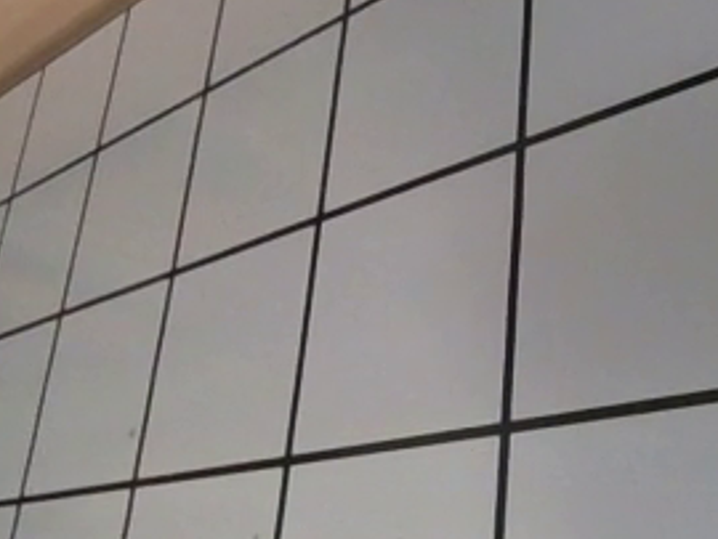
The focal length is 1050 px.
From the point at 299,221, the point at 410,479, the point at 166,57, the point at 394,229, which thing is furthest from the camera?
the point at 166,57

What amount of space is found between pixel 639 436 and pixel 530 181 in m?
0.10

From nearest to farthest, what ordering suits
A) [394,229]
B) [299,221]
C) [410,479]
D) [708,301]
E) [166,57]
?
1. [708,301]
2. [410,479]
3. [394,229]
4. [299,221]
5. [166,57]

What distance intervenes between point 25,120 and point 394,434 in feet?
1.47

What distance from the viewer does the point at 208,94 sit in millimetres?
531

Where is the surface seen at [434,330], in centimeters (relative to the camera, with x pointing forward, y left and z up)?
(35.4, -2.6, -2.1)

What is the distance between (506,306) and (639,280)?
0.05 meters

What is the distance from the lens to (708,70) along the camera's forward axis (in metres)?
0.31

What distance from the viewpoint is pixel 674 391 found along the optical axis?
0.919 feet

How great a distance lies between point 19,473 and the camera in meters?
0.53

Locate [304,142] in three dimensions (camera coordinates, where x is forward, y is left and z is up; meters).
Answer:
(0.455, 0.023, 0.054)

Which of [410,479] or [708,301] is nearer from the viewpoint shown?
[708,301]

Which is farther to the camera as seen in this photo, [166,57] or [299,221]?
[166,57]

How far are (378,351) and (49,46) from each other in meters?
0.46

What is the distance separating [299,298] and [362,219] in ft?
0.13

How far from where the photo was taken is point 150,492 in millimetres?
440

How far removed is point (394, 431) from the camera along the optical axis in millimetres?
350

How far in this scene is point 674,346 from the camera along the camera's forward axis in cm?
28.6

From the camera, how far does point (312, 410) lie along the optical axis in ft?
1.26

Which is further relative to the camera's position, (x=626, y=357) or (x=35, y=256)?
(x=35, y=256)

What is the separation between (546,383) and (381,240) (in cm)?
10.4

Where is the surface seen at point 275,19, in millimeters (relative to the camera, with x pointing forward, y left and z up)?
(510, 40, 119)

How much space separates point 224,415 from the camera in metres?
0.42
